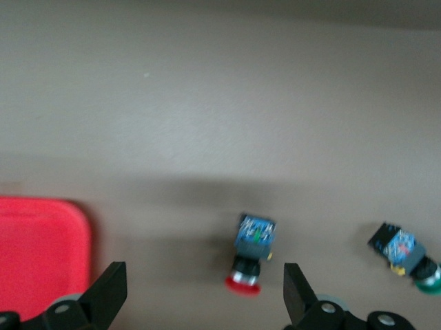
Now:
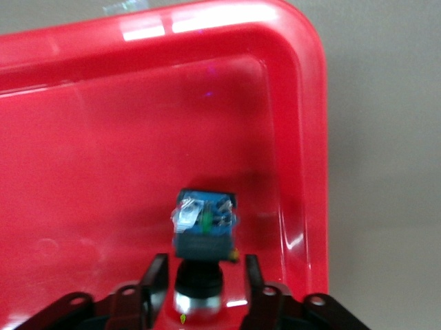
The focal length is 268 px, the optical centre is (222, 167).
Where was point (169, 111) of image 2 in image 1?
[21, 236]
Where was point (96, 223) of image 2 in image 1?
out of view
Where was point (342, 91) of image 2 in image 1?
[121, 244]
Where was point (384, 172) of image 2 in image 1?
[147, 297]
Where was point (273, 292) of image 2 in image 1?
on the gripper
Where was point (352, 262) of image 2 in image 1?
out of view
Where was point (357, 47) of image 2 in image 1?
[130, 224]
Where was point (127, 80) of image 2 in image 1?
[1, 216]
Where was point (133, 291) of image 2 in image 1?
on the gripper
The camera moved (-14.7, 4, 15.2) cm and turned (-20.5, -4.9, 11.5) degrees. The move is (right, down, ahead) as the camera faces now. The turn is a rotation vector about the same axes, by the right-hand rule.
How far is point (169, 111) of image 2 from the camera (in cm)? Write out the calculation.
In image 1: (21, 236)
Lens distortion: small
Without the rotation = (21, 236) rotated by (20.5, 4.9, -11.5) degrees = (70, 171)
Shift in x = 70 - 169 = -99 px
Pixels from centre = 70 - 222 = -152 px
Depth = (focal length * move right - pixels from centre * move ahead) / shift = (268 * (-14.7) - (-152) * 15.2) / (-99) = (-3939.6 - (-2310.4)) / (-99) = -1629.2 / (-99) = 16.5 cm
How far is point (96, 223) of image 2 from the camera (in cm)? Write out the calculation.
In image 1: out of view, so can't triangulate
Estimated depth: about 18.8 cm
